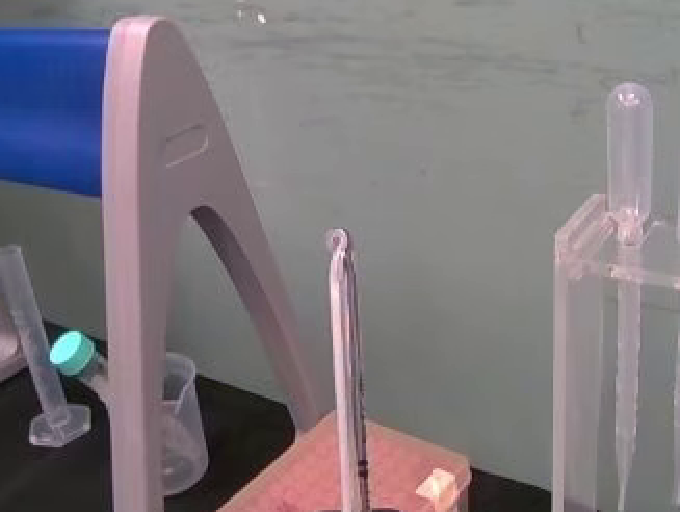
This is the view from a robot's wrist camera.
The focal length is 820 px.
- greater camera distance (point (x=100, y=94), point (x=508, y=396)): Point (x=508, y=396).
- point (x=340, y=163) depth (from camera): 77.5 cm.
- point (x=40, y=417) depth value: 55.4 cm.
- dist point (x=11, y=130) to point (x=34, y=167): 2.4 cm.
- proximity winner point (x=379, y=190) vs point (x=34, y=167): Point (x=34, y=167).
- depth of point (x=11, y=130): 36.9 cm.
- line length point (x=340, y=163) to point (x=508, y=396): 26.8 cm.
